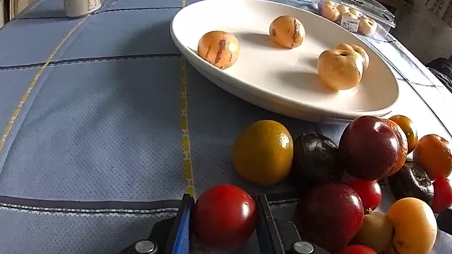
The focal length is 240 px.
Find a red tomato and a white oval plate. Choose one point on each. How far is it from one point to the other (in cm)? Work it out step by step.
Red tomato: at (225, 217), depth ≈ 10.4 cm
White oval plate: at (257, 68), depth ≈ 22.9 cm
Difference across the image ≈ 10.8 cm
Depth difference = 22.9 − 10.4 = 12.5 cm
Total distance = √(difference across the image² + depth difference²) = √(10.8² + 12.5²) = 16.5 cm
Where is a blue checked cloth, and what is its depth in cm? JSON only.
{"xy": [66, 128], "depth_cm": 15.7}
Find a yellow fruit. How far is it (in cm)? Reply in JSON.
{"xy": [262, 152], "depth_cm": 13.0}
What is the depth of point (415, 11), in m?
1.099
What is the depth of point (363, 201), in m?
0.132
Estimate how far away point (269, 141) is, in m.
0.132
